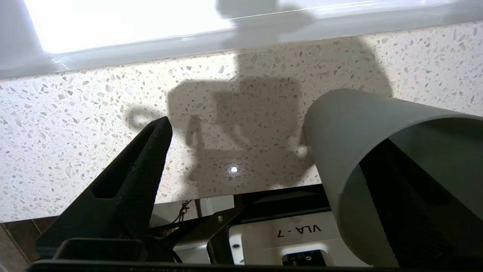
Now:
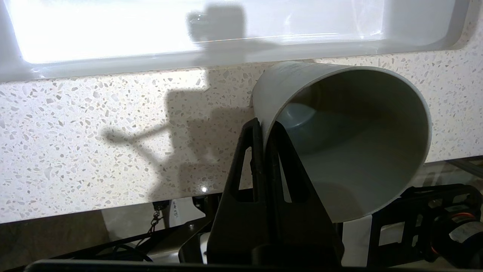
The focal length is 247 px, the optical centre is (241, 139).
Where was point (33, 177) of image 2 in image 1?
[55, 176]
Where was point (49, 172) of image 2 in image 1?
[70, 171]
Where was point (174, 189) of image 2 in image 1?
[198, 189]
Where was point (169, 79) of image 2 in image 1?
[188, 67]
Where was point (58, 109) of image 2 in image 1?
[71, 106]
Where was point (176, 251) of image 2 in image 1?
[204, 243]
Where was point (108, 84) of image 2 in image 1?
[121, 76]
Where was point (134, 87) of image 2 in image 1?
[149, 78]
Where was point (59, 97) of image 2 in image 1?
[70, 93]
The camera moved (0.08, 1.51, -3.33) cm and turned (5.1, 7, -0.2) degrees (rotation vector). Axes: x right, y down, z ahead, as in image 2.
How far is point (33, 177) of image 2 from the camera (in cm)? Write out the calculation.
Same point in image 1: (55, 176)
Lens distortion: small
Without the rotation = (55, 176) rotated by (-5.1, -7, 0.2) degrees = (-2, 204)
Shift in x = -2 - 33 = -35 px
Pixels from centre = -2 - 241 = -243 px
Depth = (focal length * move right - pixels from centre * move ahead) / shift = (247 * 0.08 - (-243) * (-3.33)) / (-35) = (19.76 - 809.19) / (-35) = -789.43 / (-35) = 22.6 cm
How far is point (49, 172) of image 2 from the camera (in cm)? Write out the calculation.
Same point in image 1: (70, 171)
Lens distortion: small
Without the rotation = (70, 171) rotated by (-5.1, -7, 0.2) degrees = (17, 197)
Shift in x = 17 - 49 = -32 px
Pixels from centre = 17 - 241 = -224 px
Depth = (focal length * move right - pixels from centre * move ahead) / shift = (247 * 0.08 - (-224) * (-3.33)) / (-32) = (19.76 - 745.92) / (-32) = -726.16 / (-32) = 22.7 cm
